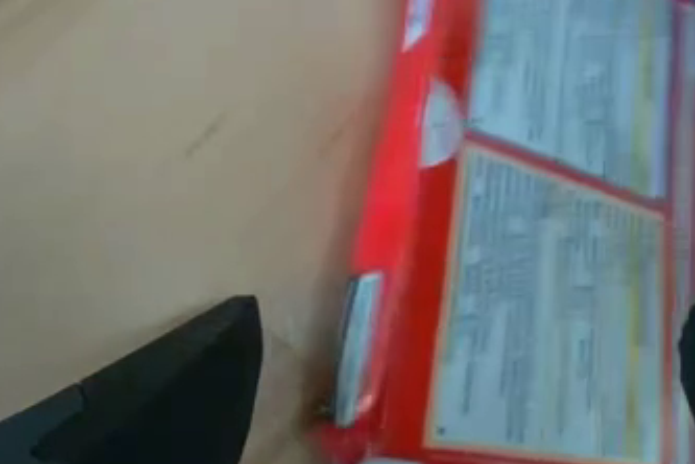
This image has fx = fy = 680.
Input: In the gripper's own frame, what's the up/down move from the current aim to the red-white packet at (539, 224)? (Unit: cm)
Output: 0.7 centimetres up
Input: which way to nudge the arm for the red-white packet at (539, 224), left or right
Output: right
